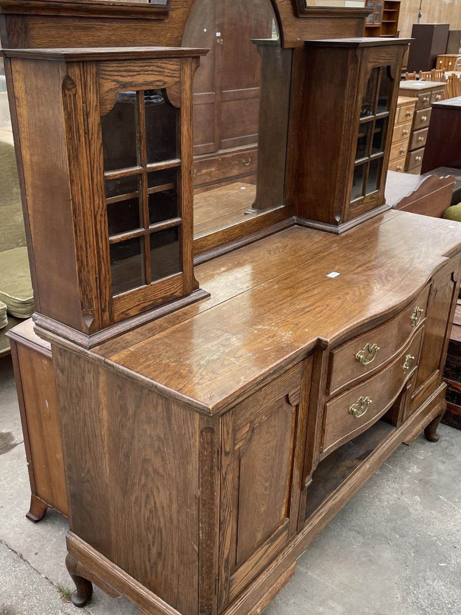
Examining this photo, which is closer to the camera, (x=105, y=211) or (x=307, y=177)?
(x=105, y=211)

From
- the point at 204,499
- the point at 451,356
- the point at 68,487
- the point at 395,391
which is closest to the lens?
the point at 204,499

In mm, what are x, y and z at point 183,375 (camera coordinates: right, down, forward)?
(-106, 151, 1355)

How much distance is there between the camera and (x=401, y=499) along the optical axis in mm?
2446

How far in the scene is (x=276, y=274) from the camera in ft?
6.43

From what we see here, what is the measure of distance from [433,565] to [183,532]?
110 cm

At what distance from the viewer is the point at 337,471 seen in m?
2.13

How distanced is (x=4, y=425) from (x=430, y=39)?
1029 centimetres

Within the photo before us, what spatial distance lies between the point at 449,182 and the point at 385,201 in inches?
44.8

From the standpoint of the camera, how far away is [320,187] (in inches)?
91.5

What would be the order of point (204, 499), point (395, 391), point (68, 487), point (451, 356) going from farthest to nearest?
point (451, 356) → point (395, 391) → point (68, 487) → point (204, 499)

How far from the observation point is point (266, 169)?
7.29ft

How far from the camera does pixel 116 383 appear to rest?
1.46 m

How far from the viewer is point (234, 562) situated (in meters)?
1.58

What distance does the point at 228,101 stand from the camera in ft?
6.45

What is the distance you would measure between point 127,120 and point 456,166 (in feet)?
13.1

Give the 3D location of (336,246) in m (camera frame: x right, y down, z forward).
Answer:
(0.38, -0.22, 2.22)

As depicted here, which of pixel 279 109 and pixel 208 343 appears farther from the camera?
pixel 279 109

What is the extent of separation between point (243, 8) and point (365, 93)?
1.91ft

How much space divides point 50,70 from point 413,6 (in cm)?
2316

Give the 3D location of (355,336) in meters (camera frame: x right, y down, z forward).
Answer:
(0.35, 0.08, 1.71)

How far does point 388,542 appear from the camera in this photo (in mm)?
2225
